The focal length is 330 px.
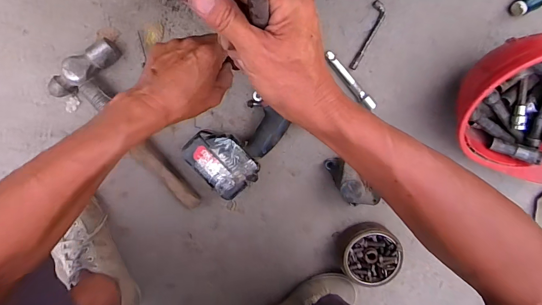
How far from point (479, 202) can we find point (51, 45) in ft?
2.119

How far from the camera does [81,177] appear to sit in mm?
326

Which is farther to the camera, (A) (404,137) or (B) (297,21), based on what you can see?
(A) (404,137)

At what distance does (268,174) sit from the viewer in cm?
59.3

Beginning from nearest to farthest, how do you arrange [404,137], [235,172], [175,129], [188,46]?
[404,137]
[188,46]
[235,172]
[175,129]

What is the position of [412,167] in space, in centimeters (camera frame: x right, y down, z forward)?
(11.4, 1.2, 26.7)

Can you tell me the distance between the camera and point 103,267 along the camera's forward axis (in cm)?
53.7

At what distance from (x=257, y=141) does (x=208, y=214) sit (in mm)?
176

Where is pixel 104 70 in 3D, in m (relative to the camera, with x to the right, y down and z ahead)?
(-0.280, -0.137, 0.557)

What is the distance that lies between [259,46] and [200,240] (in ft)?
1.485

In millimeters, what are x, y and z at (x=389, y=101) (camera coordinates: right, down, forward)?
(209, -90, 584)

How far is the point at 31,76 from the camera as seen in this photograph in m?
0.561

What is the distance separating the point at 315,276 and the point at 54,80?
0.559m

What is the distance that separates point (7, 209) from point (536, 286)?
0.434m

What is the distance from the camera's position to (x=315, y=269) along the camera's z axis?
628 millimetres

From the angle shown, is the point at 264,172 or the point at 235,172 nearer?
the point at 235,172

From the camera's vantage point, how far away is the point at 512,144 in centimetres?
55.4

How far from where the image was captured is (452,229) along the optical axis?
266mm

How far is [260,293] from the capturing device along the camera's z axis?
0.625 meters

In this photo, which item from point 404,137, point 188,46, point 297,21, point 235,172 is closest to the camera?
point 297,21

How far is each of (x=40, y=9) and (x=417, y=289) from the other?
835 millimetres

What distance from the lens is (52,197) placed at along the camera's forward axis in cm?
31.0

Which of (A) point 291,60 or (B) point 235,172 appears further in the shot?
(B) point 235,172
